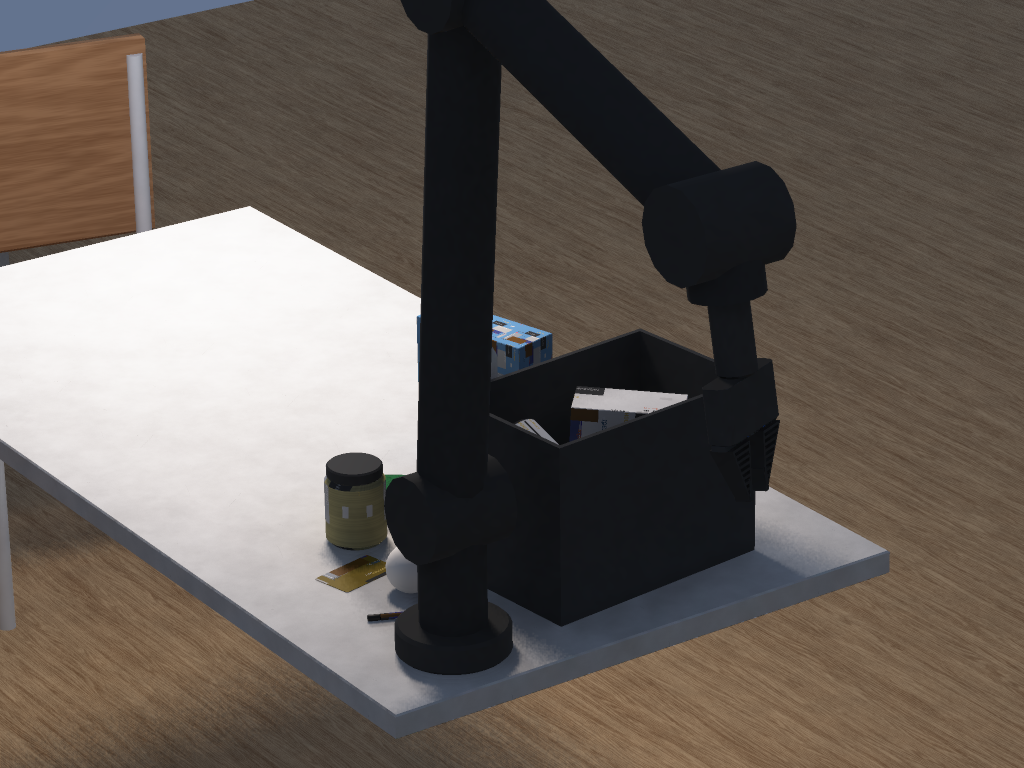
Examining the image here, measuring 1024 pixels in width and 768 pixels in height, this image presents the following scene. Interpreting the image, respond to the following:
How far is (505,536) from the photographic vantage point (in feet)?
13.623

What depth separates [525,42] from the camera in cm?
374.3

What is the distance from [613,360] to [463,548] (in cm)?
43.9

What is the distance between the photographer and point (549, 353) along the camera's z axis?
4.526 meters

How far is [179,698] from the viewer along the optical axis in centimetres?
596.2

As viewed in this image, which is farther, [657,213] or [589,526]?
[589,526]

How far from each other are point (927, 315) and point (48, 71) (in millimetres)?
1968

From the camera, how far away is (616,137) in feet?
11.965

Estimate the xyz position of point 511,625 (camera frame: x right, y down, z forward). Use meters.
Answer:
(-0.001, 0.268, 4.189)

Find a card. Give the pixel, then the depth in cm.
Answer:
(355, 574), 438.4 cm

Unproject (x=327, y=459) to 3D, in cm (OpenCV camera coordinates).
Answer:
(-22.9, 9.4, 468.7)

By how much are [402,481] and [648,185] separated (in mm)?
623

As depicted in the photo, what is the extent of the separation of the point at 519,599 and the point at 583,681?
171.0 cm

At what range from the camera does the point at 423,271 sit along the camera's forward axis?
13.119 feet

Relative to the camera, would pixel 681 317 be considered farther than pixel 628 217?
No

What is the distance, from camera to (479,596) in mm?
4156

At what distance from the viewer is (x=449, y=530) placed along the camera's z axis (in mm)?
4082

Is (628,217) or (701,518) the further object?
(628,217)
